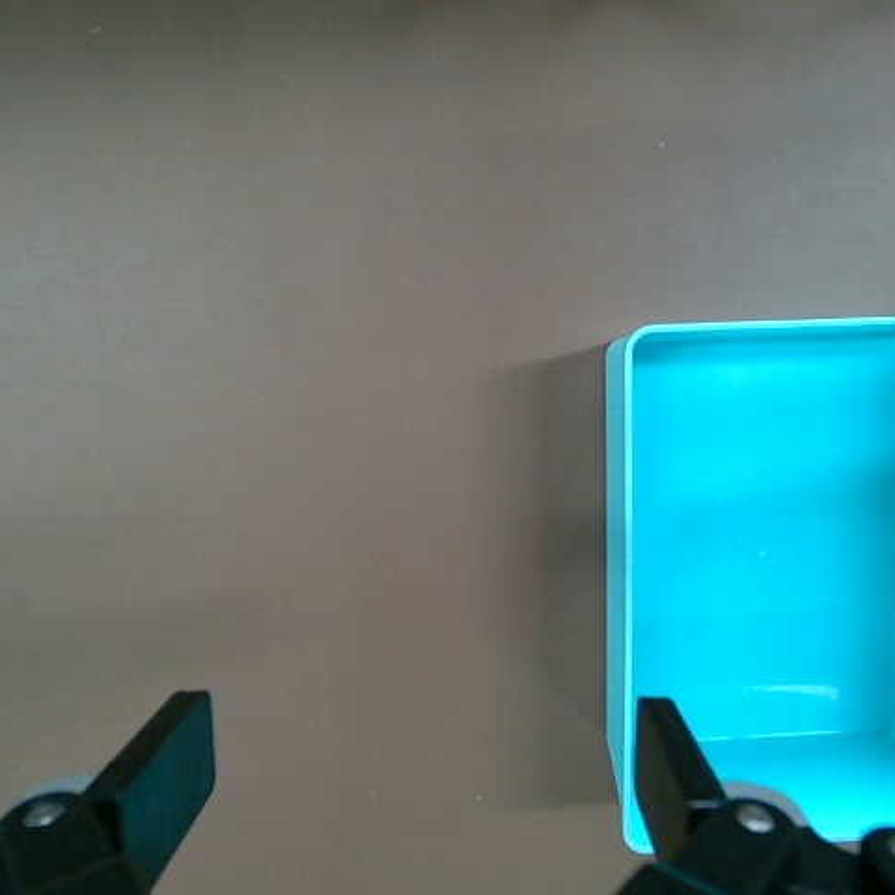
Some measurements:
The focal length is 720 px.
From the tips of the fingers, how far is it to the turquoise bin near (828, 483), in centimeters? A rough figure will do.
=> 43
